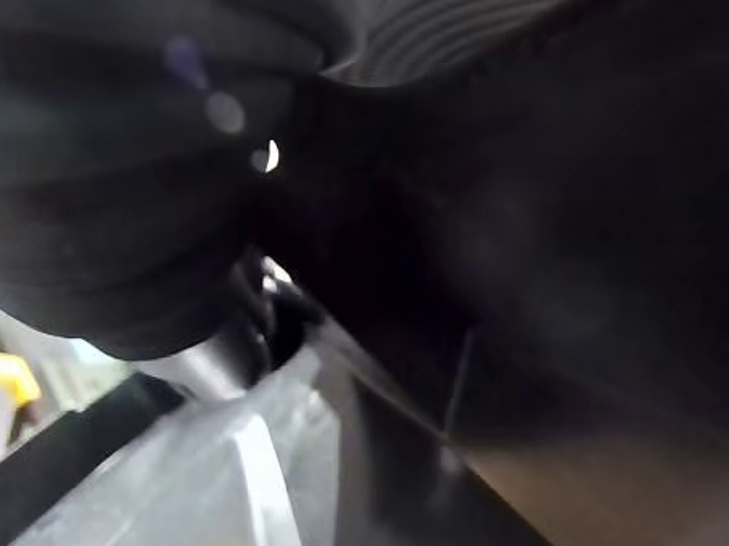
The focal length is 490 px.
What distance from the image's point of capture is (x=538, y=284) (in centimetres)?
6.9

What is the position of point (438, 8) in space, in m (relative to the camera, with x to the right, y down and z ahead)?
(0.010, -0.036, 0.068)

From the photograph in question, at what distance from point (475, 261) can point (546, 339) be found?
15 mm

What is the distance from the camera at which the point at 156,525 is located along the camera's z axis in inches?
2.86

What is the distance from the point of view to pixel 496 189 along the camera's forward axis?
0.224ft

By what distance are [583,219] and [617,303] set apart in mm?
12

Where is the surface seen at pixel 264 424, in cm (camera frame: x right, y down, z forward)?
(-1.7, 2.6, 8.1)

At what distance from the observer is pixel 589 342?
0.068 meters

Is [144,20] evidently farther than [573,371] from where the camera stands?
No

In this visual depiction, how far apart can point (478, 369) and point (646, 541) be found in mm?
31

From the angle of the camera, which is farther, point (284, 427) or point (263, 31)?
point (284, 427)

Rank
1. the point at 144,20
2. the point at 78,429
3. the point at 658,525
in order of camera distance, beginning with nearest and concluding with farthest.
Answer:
the point at 144,20 → the point at 658,525 → the point at 78,429

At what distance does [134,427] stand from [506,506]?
70 millimetres

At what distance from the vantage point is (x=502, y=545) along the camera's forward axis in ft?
0.236

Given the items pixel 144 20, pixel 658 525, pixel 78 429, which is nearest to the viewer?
pixel 144 20

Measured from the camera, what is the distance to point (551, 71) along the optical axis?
0.062 meters

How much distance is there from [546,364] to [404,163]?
0.119 feet

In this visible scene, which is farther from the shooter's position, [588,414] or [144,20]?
[588,414]

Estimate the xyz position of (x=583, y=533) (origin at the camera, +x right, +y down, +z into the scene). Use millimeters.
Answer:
(31, 37, 70)

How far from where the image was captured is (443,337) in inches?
3.16

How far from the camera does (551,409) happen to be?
7.5 cm

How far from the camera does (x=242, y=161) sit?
58 millimetres

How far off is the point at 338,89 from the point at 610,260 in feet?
0.139
